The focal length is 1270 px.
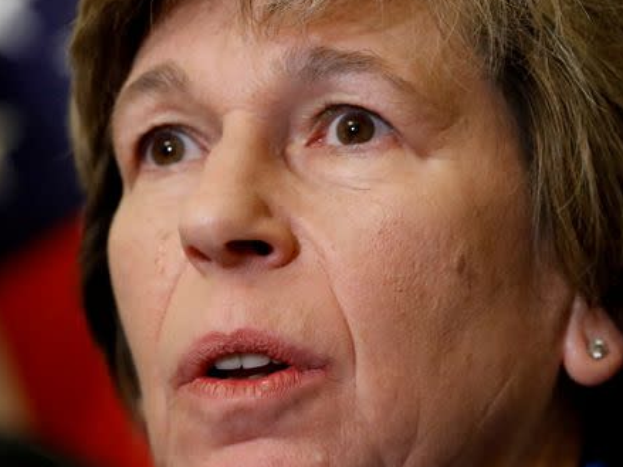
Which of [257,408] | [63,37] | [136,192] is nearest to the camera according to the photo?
[257,408]

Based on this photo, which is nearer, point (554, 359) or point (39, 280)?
point (554, 359)

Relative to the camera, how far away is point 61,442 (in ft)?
9.35

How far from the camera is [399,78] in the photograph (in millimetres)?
1239

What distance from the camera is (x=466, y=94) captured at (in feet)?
4.18

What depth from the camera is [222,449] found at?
4.01 feet

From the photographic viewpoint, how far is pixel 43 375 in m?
2.88

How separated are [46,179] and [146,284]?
1600 millimetres

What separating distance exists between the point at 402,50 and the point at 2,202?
184cm

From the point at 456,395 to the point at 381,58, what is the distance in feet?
1.11

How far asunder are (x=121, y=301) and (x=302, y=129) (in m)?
0.29

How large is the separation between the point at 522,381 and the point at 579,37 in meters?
0.36

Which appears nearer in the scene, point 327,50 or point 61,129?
point 327,50

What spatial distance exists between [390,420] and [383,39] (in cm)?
37

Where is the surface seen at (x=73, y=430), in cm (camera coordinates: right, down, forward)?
(-53, 44, 284)

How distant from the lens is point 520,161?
131cm

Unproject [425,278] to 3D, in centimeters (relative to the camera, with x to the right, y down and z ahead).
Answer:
(11, 4, 122)

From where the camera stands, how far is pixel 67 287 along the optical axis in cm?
285

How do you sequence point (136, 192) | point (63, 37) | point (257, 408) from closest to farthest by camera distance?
1. point (257, 408)
2. point (136, 192)
3. point (63, 37)

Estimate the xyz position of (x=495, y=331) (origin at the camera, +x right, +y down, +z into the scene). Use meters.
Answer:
(0.18, 0.10, 1.27)

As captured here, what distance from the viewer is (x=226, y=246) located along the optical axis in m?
1.20

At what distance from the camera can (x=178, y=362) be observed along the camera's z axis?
125cm

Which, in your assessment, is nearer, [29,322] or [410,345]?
[410,345]
